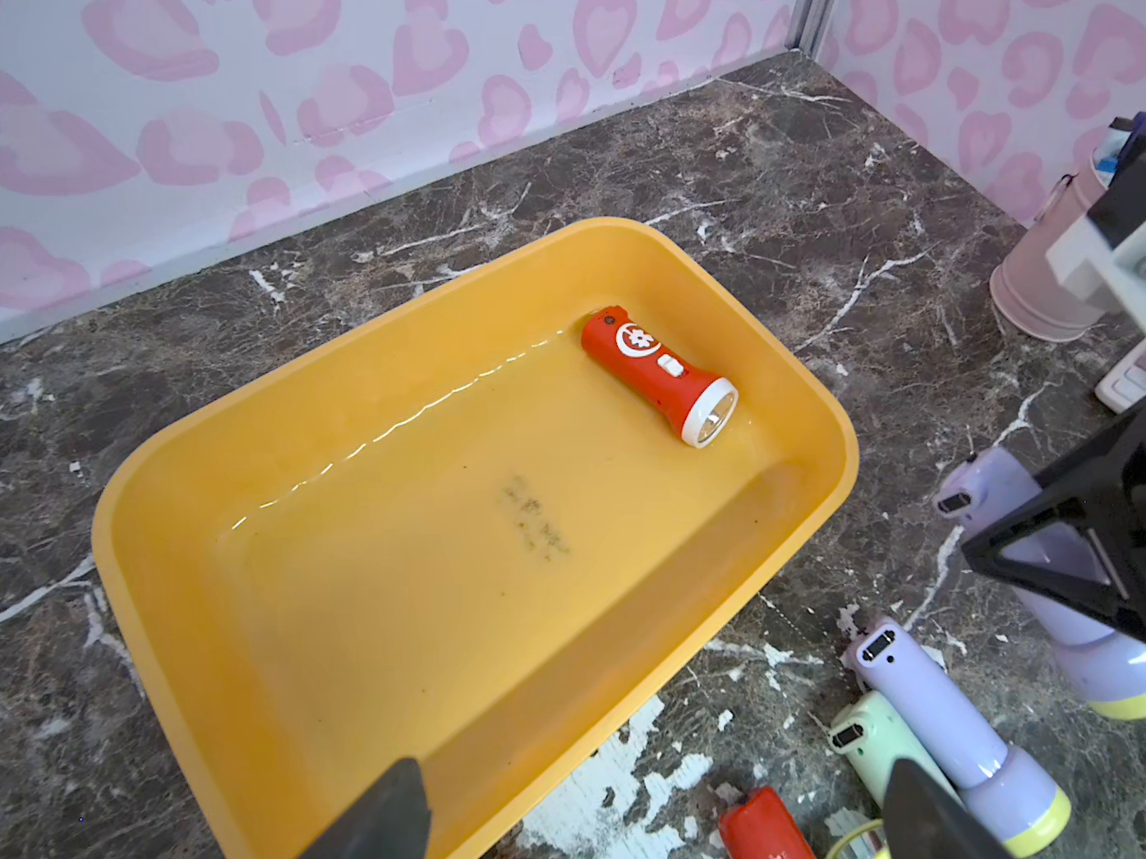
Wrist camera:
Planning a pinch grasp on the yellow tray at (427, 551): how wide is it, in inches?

Approx. 9.8 in

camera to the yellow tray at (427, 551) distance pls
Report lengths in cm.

Approx. 33.4 cm

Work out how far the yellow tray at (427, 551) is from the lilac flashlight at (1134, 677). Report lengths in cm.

Approx. 35.5 cm

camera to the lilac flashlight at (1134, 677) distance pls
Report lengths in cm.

Approx. 23.1 cm

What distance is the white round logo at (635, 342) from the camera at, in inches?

Approx. 15.1 in

